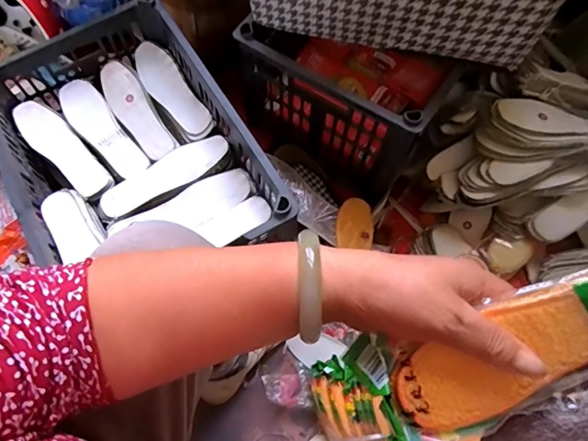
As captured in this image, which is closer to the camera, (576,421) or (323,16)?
(576,421)

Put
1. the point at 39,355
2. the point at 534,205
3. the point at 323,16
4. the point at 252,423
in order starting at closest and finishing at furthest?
the point at 39,355, the point at 323,16, the point at 252,423, the point at 534,205

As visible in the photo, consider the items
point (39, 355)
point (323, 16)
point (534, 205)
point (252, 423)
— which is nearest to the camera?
point (39, 355)

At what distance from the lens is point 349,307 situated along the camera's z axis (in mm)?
271

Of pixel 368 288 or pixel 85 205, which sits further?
pixel 85 205

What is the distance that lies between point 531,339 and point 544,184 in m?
0.599

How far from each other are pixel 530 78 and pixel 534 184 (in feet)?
0.565

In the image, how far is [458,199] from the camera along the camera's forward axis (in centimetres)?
79.1

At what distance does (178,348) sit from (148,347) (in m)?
0.019

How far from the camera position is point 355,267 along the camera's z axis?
27.3cm

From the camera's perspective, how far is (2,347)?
0.730ft

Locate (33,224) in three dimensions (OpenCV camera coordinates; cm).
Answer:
(-38.4, 0.7, 59.2)

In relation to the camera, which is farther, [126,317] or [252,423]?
[252,423]

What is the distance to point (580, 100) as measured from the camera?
0.788m

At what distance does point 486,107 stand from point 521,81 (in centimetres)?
6.4

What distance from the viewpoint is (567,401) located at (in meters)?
0.267

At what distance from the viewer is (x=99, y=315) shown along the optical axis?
263 mm

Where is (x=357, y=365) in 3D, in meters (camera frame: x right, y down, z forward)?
(0.041, 0.098, 0.297)

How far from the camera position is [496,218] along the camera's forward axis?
0.852 metres

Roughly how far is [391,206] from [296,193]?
19.3 centimetres

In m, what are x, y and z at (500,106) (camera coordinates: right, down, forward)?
(0.322, -0.181, 0.736)

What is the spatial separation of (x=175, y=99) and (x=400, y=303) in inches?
24.56

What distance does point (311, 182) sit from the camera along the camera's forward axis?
874 millimetres
